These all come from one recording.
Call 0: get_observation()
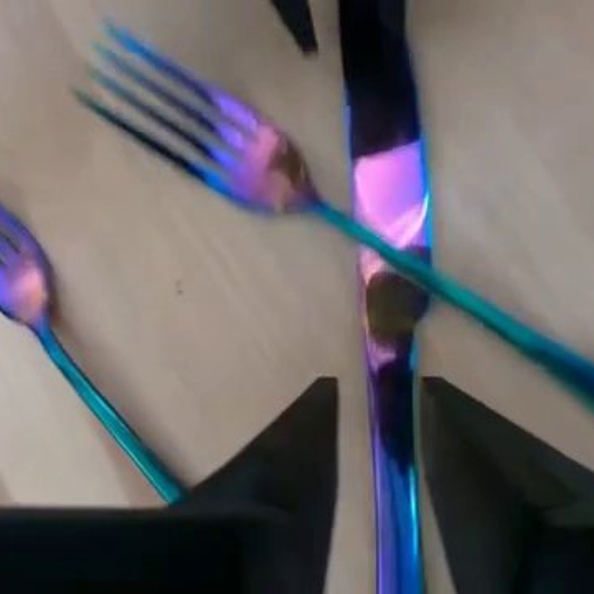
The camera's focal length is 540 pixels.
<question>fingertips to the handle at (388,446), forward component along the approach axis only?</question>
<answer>~2.4 cm.</answer>
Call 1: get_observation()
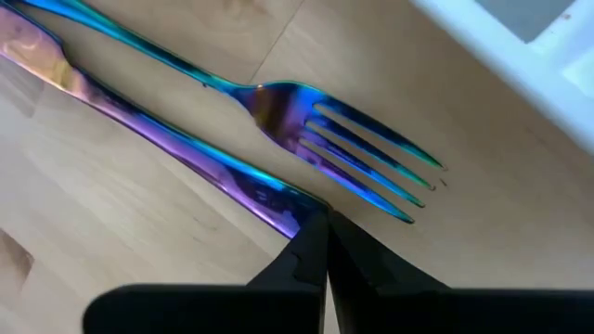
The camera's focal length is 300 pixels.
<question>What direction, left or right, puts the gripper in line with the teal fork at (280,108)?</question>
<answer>Left.</answer>
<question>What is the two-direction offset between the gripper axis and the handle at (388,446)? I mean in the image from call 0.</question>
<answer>Right 0.5 cm, down 3.0 cm.</answer>
